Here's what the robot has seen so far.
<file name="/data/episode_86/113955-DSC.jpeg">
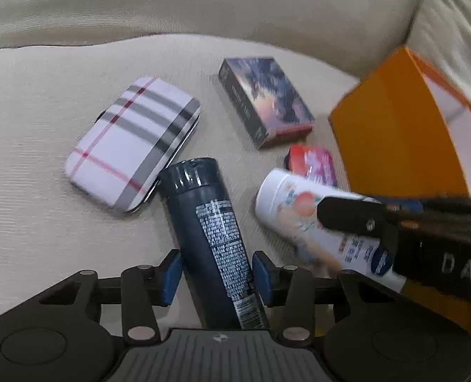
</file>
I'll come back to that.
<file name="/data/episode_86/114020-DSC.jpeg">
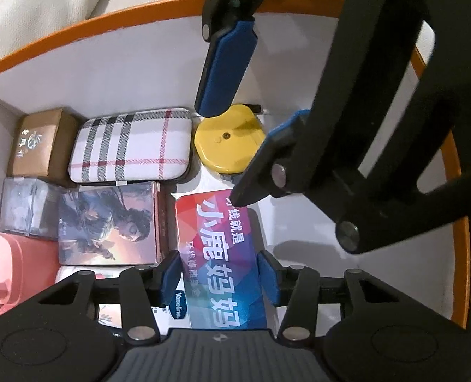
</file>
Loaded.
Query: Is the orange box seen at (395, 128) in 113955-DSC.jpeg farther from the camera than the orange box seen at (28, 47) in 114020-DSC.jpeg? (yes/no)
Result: yes
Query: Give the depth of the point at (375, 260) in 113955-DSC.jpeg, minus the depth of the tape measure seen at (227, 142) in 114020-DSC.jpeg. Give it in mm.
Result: -43 millimetres
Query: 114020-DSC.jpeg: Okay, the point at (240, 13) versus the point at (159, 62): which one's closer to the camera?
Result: the point at (240, 13)
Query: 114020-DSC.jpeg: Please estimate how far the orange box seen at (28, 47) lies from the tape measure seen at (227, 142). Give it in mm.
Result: 147 millimetres
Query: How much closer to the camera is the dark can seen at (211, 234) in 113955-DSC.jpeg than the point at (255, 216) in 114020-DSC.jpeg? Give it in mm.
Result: 48 millimetres
